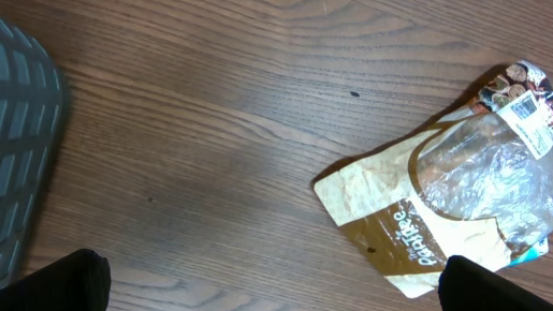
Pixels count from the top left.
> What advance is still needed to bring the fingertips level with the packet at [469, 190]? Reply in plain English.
6.6 inches along the approach axis.
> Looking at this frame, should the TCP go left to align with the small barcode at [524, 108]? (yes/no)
No.
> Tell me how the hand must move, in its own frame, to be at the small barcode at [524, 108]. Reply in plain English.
It's 8.2 inches right, 0.9 inches down and 7.9 inches forward in the gripper's frame.
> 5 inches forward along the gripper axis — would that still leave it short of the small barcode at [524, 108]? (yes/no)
Yes.
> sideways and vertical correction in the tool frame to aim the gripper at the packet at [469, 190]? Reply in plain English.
To line the gripper up with the packet at [469, 190] in its own frame, it should move 6.3 inches right and 3.2 inches down.
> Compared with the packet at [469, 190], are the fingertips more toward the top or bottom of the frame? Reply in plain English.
The fingertips are closer to the bottom edge than the packet at [469, 190].
